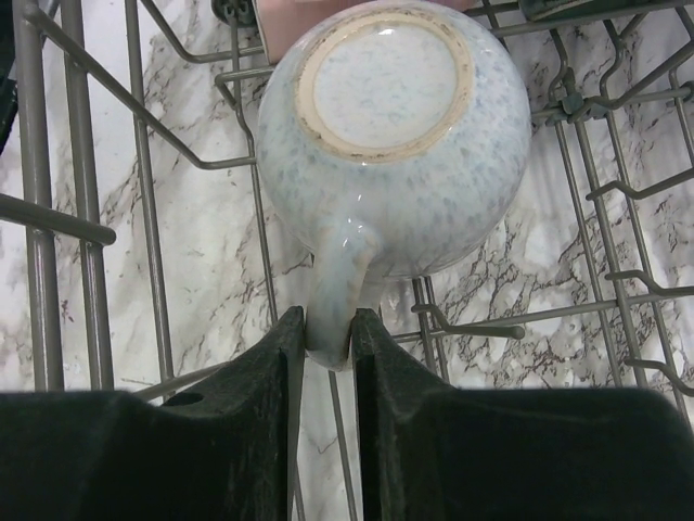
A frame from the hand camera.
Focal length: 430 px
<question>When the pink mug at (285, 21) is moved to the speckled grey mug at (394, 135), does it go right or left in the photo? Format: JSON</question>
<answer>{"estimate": "right"}</answer>
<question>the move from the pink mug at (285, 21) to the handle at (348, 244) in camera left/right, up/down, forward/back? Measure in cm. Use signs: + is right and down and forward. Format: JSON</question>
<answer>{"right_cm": 2.5, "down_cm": 9.1, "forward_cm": -4.8}</answer>
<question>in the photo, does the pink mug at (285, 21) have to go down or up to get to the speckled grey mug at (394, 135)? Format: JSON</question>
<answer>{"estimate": "down"}</answer>
